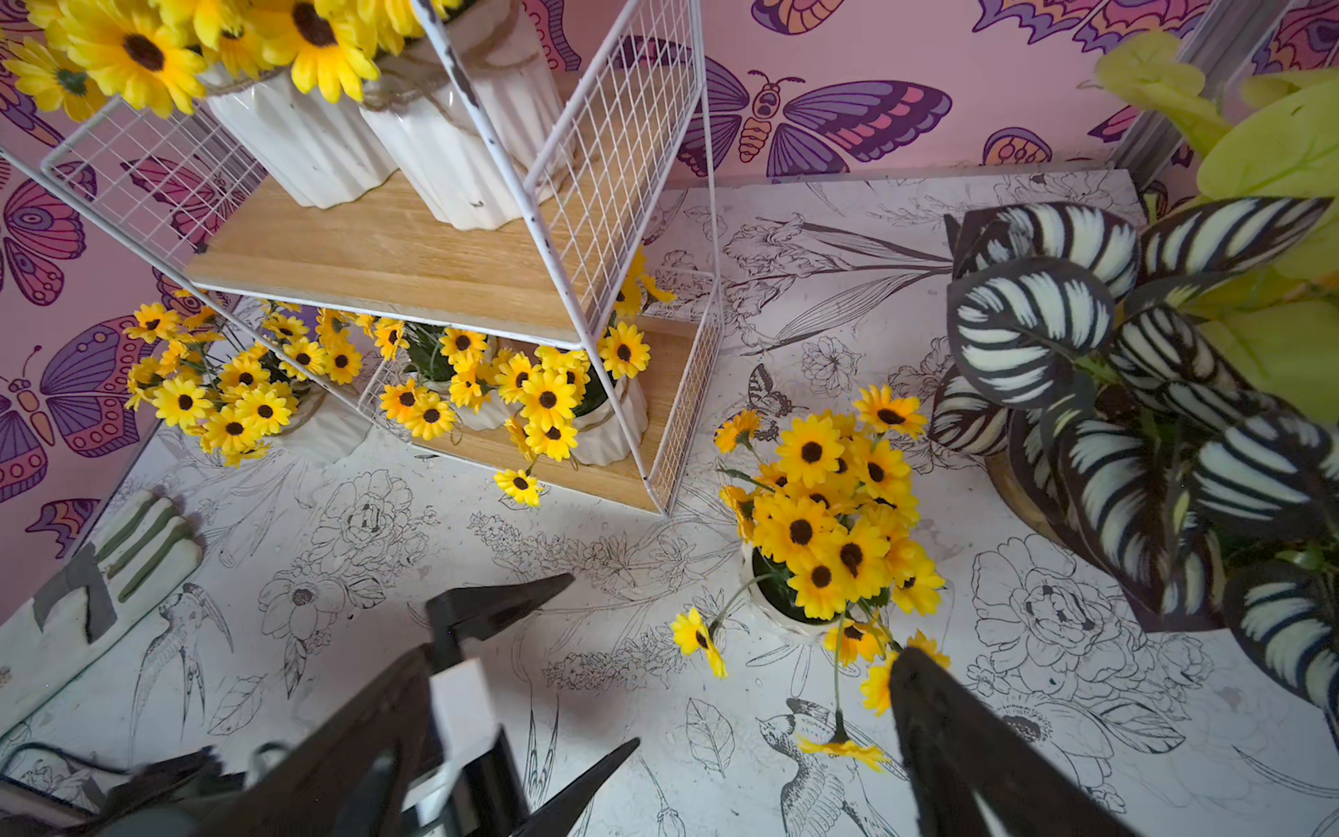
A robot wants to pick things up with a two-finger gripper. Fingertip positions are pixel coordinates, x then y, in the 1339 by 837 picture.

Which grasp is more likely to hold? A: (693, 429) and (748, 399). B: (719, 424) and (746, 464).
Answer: B

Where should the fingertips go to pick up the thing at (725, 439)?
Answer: [[709, 456], [764, 423]]

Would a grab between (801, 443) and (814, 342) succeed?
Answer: No

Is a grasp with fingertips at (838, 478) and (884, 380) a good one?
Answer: Yes

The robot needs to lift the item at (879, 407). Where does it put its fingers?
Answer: [[876, 491], [877, 379]]

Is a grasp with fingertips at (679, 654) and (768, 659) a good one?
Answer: No

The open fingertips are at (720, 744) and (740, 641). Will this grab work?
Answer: No

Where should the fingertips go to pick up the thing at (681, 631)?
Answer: [[663, 621], [741, 651]]

